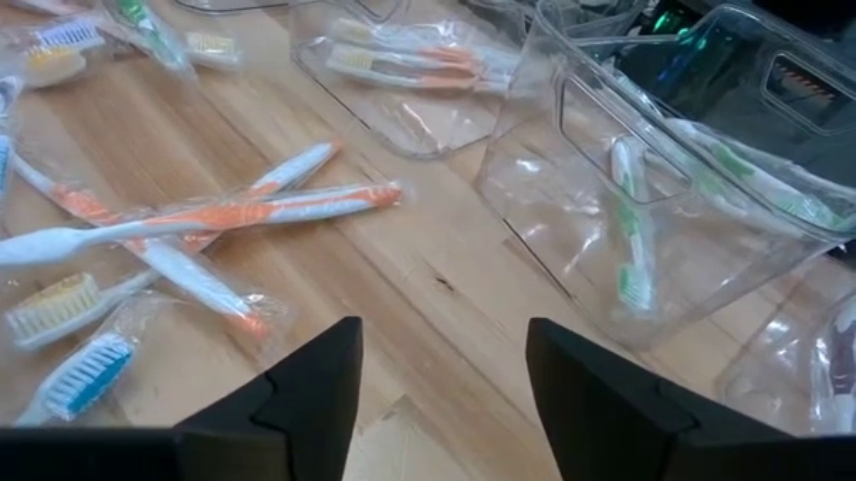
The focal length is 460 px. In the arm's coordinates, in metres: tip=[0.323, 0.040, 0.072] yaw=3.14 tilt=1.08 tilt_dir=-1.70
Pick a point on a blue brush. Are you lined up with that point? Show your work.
Blue brush: pixel (81, 380)
Where the gripper would land if lowered vertically: (373, 453)
Offset right in the picture ≈ -0.102 m
Offset up in the picture ≈ 0.011 m
Picture right, in the arm's axes = (cos(yaw), sin(yaw)) = (cos(3.14), sin(3.14)) = (-1.000, 0.002)
Picture up, in the arm's axes = (-sin(yaw), cos(yaw)) = (-0.002, -1.000)
Move = offset right × picture right + offset up × picture up = -0.102 × (-1.000, 0.002) + 0.011 × (-0.002, -1.000) = (0.102, -0.011) m
New position = tip + move = (0.323, 0.040) + (0.102, -0.011) = (0.425, 0.029) m
Length of the move = √(0.102² + (-0.011)²) = 0.103 m
Lined up (within 0.02 m)? 0.103 ≥ 0.02, so no
